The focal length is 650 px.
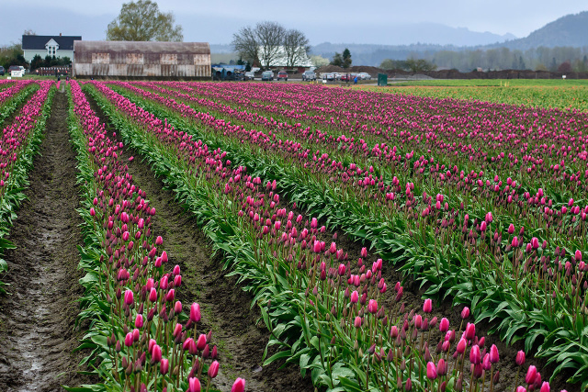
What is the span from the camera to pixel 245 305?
7.95m

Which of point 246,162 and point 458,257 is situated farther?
point 246,162

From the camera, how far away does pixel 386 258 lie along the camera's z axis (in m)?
9.47

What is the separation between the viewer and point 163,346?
5.51 metres

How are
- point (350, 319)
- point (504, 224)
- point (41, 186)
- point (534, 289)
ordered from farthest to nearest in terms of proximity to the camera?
point (41, 186) > point (504, 224) > point (534, 289) > point (350, 319)

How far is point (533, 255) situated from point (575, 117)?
2029 cm

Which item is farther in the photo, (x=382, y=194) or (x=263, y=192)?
(x=263, y=192)

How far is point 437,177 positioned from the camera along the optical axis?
37.4ft

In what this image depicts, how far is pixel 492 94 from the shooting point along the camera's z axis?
5483 centimetres

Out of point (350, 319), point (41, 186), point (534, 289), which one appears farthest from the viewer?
point (41, 186)

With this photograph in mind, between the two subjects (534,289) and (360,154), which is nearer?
(534,289)

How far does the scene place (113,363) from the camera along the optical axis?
5438 millimetres

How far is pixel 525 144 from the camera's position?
53.2ft

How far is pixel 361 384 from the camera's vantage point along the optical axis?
5215 millimetres

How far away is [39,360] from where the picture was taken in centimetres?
670

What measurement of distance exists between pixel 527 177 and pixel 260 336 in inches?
287

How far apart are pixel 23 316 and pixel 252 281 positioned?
274 centimetres

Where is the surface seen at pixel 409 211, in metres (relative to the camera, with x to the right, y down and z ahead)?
(1.57, 0.21, 8.88)

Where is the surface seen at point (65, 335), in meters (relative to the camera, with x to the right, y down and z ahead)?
(-2.49, 1.53, 7.12)

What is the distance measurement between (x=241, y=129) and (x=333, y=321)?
1234cm

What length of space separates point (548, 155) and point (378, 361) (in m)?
11.1

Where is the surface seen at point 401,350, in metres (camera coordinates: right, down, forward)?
(0.82, 1.17, 4.91)

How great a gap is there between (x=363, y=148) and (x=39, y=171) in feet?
26.9
